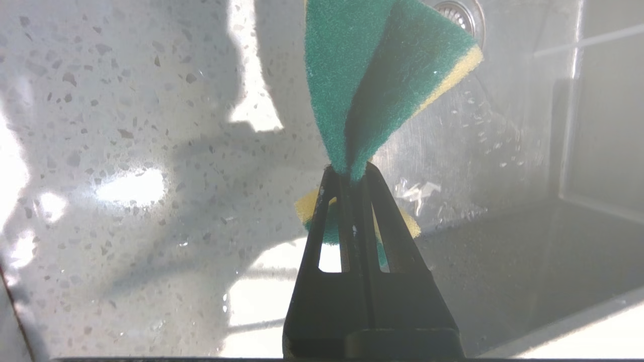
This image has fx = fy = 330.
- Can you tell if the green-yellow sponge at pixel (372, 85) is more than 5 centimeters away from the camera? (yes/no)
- Yes
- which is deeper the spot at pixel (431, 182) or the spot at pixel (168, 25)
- The spot at pixel (431, 182)
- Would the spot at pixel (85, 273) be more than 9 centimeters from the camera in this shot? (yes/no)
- Yes
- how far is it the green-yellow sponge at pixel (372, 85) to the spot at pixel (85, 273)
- Roughly 14.0 centimeters
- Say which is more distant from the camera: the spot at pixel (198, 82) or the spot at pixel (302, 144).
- The spot at pixel (302, 144)
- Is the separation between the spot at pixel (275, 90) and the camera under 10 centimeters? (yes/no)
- No
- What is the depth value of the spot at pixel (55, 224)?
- Roughly 13.1 centimeters
